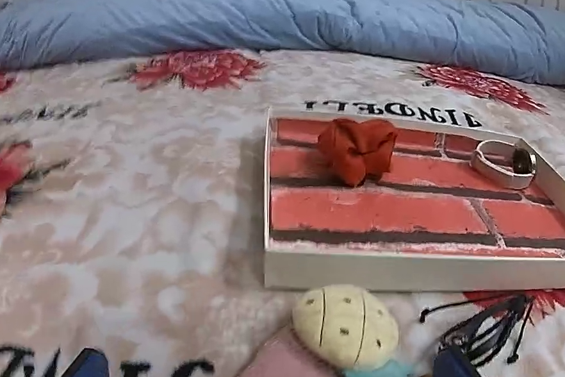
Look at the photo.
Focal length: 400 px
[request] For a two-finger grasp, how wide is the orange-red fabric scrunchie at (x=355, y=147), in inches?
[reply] It's about 2.7 inches across.
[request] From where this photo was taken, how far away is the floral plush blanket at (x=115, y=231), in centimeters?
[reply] Close to 30.4 centimeters.
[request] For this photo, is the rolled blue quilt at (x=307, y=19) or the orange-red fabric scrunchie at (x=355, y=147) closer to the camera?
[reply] That's the orange-red fabric scrunchie.
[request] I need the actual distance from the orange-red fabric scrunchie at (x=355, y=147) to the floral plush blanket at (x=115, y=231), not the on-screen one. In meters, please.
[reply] Approximately 0.219 meters.
